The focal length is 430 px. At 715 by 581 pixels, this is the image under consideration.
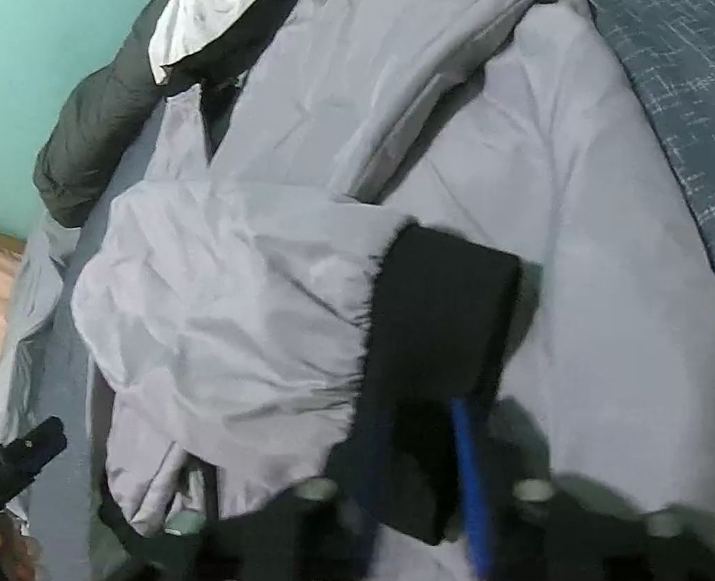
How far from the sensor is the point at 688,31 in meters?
0.105

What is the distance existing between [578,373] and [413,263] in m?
0.056

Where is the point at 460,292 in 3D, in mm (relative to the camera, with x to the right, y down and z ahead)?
(28, 1, 115)

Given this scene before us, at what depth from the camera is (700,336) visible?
0.237 ft

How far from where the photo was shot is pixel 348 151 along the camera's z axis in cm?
17.7

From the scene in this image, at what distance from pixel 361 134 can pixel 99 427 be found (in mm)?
326

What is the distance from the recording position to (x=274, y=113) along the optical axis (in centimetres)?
25.0

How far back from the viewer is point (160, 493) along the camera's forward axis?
0.721 ft

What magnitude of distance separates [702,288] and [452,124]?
12.2 centimetres

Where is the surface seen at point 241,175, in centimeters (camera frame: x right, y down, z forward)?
(-7.1, -6.9, 24.9)

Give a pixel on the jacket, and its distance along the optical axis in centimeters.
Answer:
(601, 237), 10.0 centimeters

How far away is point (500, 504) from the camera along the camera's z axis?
7.2 centimetres

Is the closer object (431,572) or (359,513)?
(359,513)

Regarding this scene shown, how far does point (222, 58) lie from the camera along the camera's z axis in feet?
1.516

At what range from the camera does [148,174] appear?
454 mm

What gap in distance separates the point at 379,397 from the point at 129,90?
996 millimetres

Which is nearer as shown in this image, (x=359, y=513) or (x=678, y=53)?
(x=359, y=513)

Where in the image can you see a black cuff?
[445, 292]

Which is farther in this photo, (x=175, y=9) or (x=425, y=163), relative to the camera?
(x=175, y=9)
